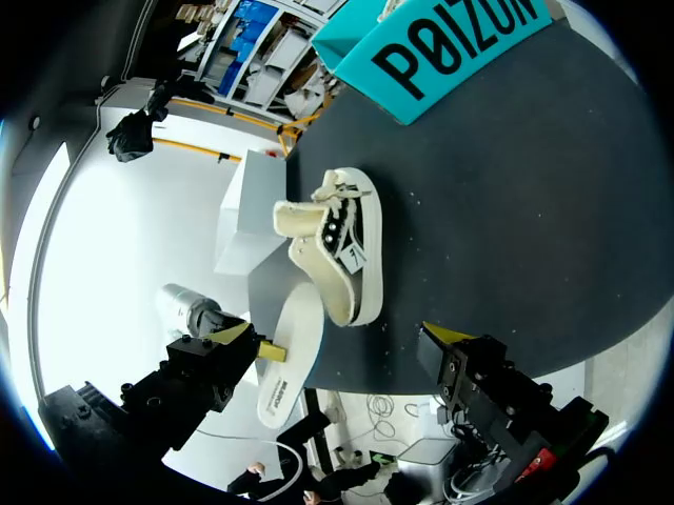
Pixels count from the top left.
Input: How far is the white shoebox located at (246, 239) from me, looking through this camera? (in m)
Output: 0.55 metres
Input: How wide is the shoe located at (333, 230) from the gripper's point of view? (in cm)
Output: 13 centimetres
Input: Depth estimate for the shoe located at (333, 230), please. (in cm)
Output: 29 centimetres
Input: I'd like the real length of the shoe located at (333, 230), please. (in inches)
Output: 8 inches
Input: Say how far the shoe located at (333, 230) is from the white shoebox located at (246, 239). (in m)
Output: 0.35 metres
